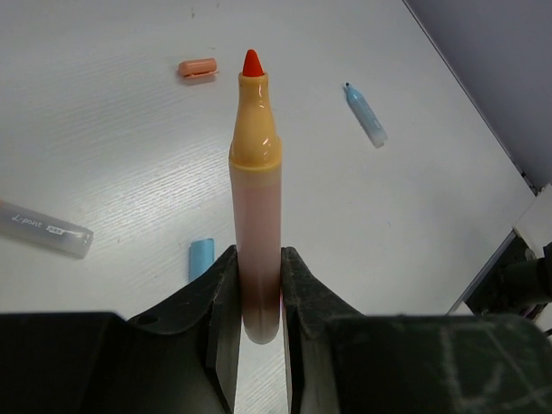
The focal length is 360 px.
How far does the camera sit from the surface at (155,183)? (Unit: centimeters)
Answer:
36 centimeters.
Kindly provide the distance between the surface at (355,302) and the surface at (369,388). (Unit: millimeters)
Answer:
About 404 millimeters.
